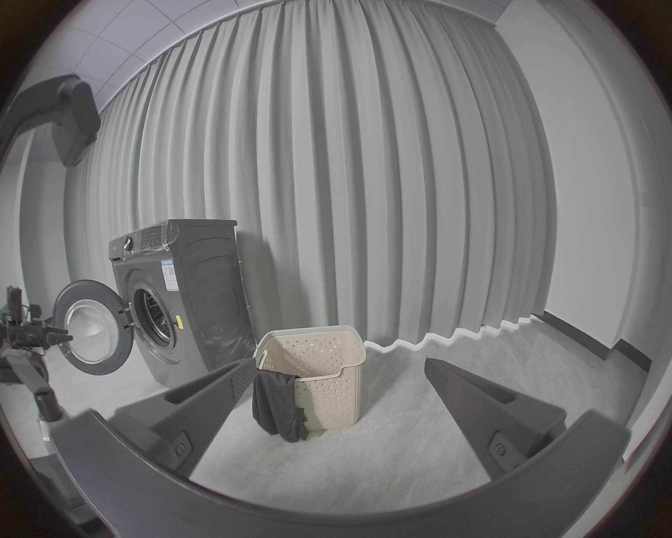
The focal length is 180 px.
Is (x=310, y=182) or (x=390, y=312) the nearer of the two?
(x=310, y=182)

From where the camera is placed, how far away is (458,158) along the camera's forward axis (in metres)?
0.804

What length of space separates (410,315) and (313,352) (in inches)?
25.03

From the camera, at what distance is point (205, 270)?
628 millimetres

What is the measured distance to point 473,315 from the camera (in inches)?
40.80

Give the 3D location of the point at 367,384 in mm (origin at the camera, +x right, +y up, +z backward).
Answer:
(152, -584, -812)

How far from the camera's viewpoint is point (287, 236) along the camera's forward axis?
1002mm

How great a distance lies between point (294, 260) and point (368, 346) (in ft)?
2.380

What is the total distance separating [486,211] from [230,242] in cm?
141.8

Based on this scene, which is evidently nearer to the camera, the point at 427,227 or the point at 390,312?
the point at 427,227

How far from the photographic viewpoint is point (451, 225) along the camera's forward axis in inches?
36.16

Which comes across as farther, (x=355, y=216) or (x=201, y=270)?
(x=355, y=216)

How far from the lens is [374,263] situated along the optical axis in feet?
3.302

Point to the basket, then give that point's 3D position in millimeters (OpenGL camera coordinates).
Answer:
(330, 393), at (-22, -419, -536)

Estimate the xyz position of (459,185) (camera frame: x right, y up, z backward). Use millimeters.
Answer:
(685, 465, -843)

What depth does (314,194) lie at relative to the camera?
901mm

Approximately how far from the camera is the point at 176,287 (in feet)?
1.610

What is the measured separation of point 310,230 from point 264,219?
0.926 feet
